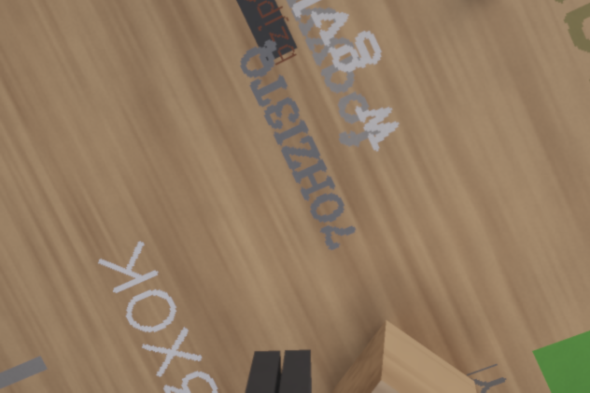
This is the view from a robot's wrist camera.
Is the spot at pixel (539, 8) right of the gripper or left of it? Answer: right
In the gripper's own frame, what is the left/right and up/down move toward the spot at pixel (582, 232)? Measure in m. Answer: right: 0.074 meters / up: 0.023 meters
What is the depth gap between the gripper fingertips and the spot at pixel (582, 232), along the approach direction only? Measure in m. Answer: ~0.028 meters
